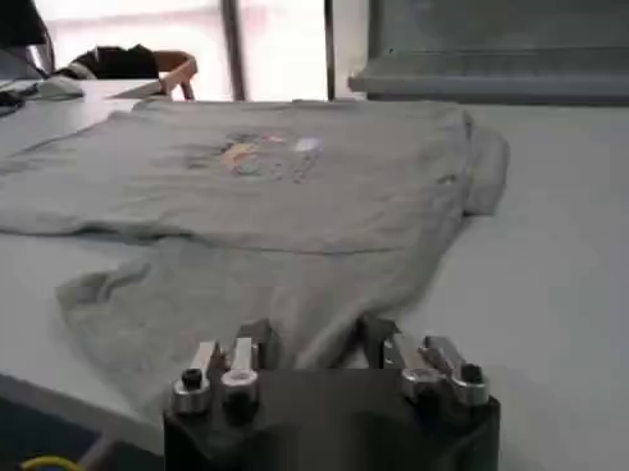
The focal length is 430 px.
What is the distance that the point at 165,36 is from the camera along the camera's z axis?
190.4 centimetres

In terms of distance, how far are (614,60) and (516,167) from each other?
863 mm

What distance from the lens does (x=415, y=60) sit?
104.8 cm

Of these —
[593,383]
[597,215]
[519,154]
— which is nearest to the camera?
[593,383]

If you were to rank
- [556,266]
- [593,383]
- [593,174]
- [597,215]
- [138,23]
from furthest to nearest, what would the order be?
[138,23], [593,174], [597,215], [556,266], [593,383]

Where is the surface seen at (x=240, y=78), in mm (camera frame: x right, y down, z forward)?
(-346, -727, 1975)

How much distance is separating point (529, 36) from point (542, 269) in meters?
1.324

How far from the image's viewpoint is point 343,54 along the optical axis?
3.717ft

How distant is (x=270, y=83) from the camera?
1.939 m

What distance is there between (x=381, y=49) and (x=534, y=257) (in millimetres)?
1366

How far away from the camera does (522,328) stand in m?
0.210

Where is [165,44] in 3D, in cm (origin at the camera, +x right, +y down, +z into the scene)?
(-67.4, -86.5, 191.5)

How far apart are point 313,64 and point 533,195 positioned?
164.6cm

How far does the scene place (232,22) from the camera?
1.843 m

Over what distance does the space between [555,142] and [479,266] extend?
9.59 inches

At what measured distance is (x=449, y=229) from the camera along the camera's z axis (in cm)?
28.4

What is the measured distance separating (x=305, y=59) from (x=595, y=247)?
1.741 m

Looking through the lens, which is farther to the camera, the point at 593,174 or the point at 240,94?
the point at 240,94

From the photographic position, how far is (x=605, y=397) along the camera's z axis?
0.174 meters

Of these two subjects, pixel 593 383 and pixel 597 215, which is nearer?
pixel 593 383

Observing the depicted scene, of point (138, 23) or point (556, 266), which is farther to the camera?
point (138, 23)

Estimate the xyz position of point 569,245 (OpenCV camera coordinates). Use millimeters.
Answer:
(161, 6, 269)

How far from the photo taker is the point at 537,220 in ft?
0.972
